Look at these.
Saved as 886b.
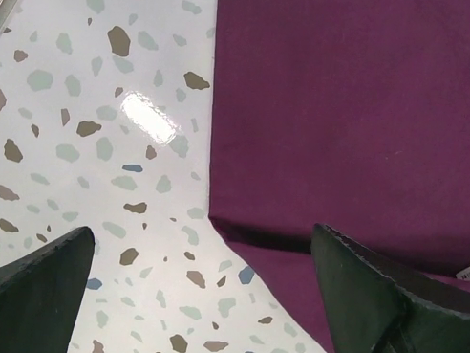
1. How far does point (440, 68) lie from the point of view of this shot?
10.0 inches
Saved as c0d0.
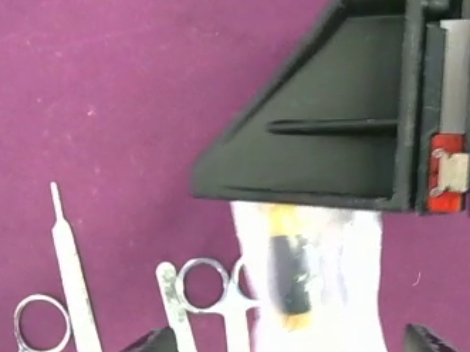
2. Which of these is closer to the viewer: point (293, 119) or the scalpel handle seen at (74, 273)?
point (293, 119)
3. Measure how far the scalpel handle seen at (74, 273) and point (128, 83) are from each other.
3.7 inches
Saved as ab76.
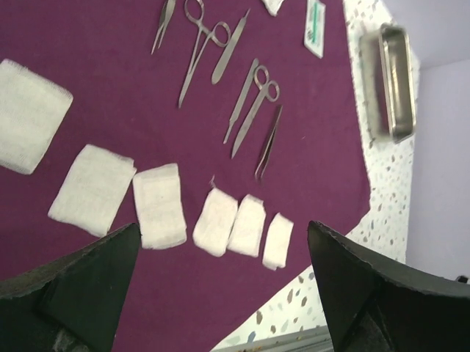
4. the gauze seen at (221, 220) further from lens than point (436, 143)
no
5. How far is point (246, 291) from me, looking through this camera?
14.1 inches
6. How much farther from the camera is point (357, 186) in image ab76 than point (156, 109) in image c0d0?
11.3 inches
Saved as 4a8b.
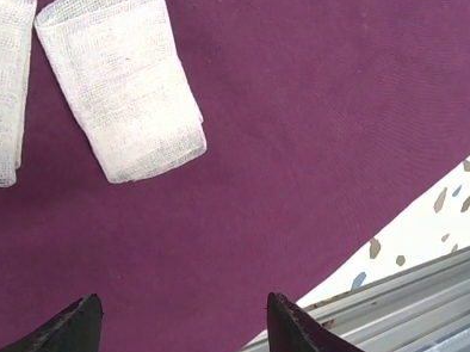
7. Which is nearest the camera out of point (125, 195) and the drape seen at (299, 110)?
point (125, 195)
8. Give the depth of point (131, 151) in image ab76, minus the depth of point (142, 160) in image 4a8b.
2.5 inches
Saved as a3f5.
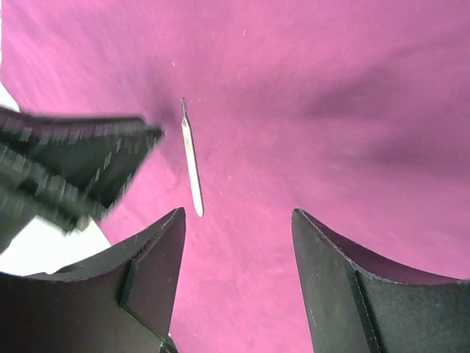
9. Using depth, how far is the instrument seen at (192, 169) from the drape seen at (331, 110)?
5.7 inches
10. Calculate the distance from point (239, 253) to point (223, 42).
7.4 inches
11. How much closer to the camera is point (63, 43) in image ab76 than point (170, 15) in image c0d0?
2.5 inches
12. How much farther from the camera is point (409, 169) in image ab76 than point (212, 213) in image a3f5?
20.1 inches
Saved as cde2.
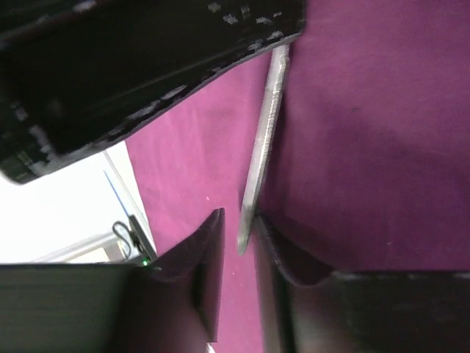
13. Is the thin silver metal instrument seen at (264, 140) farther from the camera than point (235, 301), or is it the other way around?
point (235, 301)
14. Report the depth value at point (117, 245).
28.8 inches
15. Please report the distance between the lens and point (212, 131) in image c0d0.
11.1 inches
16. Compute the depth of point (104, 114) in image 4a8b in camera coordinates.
7.1 inches
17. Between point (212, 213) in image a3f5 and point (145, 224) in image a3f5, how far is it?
5.8 inches
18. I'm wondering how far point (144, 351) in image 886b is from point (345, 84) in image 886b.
11.6 inches
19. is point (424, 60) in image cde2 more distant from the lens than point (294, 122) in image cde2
no
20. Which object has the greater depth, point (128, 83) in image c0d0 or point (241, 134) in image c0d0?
point (128, 83) in image c0d0
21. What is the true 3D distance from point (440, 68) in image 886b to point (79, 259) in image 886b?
10.0 inches
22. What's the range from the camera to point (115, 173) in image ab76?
9.8 inches
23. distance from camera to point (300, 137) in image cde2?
4.2 inches
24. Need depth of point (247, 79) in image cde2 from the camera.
4.8 inches
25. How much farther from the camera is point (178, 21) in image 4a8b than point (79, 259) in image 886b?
2.1 inches
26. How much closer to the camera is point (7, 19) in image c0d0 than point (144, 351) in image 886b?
3.0 inches
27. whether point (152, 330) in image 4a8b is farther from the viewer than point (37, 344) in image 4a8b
yes
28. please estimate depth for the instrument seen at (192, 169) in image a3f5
10.6 inches
